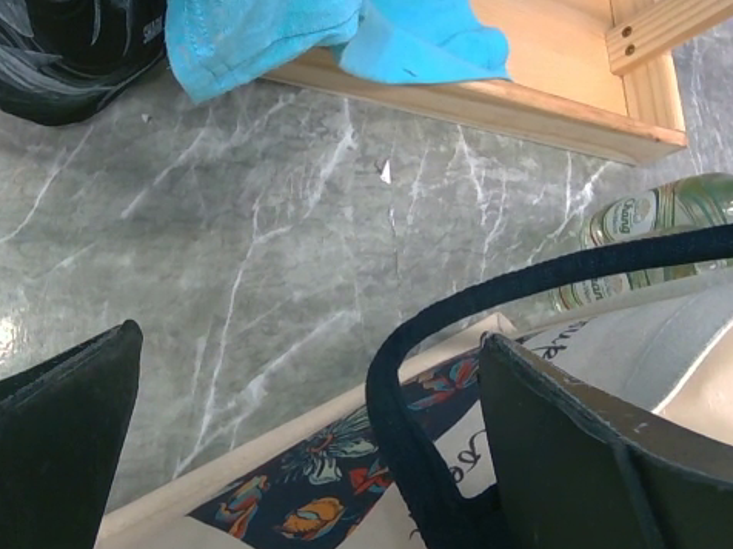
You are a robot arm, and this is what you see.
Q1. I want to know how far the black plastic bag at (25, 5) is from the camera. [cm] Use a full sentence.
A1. In camera coordinates, the black plastic bag at (25, 5) has a depth of 20.3 cm.

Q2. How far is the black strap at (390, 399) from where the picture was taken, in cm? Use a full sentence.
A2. The black strap at (390, 399) sits 23.0 cm from the camera.

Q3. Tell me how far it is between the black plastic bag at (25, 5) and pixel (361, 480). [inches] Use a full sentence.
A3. The vector from the black plastic bag at (25, 5) to pixel (361, 480) has a length of 8.5 in.

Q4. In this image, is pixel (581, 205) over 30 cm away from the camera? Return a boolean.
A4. true

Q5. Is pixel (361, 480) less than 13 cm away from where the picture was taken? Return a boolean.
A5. false

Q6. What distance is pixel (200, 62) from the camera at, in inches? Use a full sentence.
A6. The estimated depth of pixel (200, 62) from the camera is 7.8 in.

